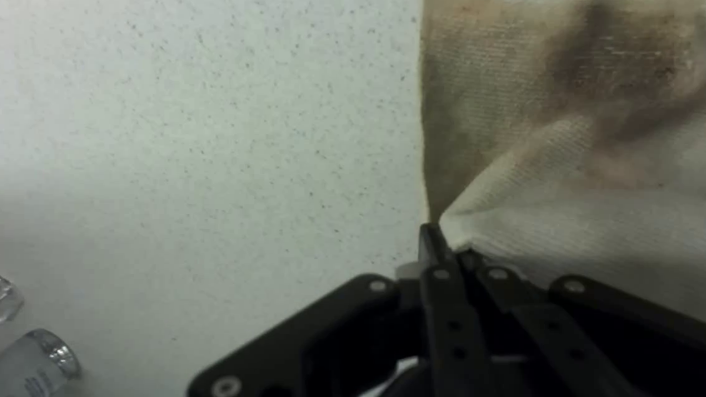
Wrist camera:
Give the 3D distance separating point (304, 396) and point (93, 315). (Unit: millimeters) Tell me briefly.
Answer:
About 476 millimeters apart.
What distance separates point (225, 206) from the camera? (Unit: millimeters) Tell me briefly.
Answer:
Maybe 330 millimeters.
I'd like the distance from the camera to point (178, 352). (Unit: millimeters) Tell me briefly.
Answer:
443 millimeters or so.
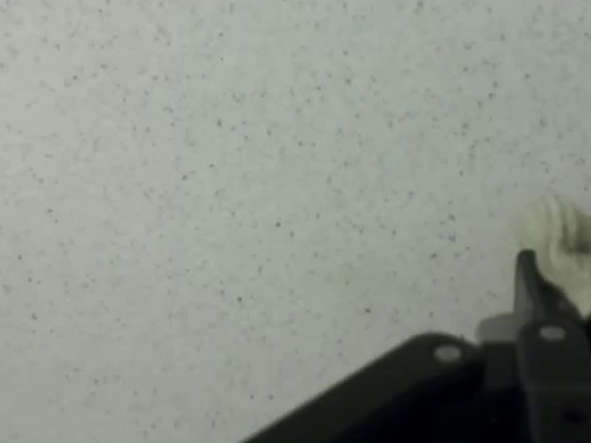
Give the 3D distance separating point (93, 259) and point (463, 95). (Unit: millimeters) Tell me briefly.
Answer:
About 182 millimeters apart.
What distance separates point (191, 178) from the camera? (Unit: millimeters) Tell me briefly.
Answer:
Maybe 321 millimeters.
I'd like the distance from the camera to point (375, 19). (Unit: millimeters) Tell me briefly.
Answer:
273 millimeters or so.
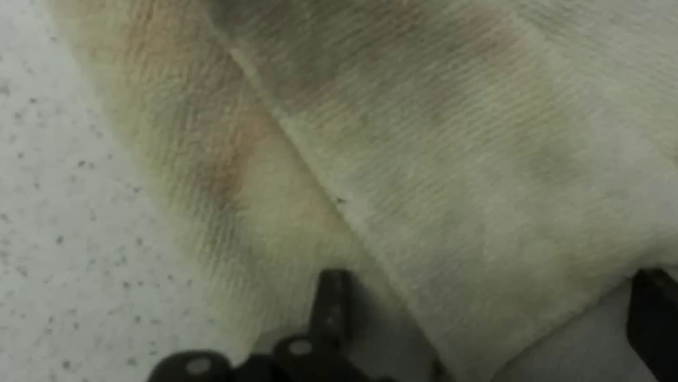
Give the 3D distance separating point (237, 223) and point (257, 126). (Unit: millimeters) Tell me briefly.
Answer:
About 26 millimeters apart.
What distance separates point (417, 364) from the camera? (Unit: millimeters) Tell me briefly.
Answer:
Maybe 166 millimeters.
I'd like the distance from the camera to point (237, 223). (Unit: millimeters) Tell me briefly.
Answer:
161 millimeters or so.
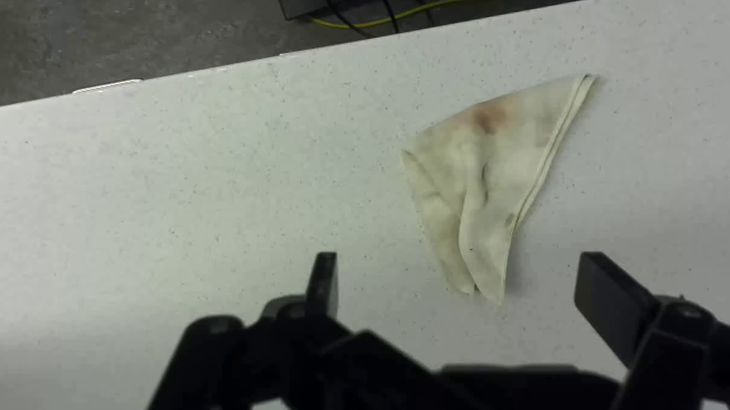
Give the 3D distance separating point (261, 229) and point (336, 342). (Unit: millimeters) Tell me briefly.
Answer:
About 425 millimeters apart.
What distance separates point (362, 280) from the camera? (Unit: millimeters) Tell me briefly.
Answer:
Maybe 517 millimeters.
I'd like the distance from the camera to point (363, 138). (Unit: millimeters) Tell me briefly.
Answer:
477 millimeters or so.
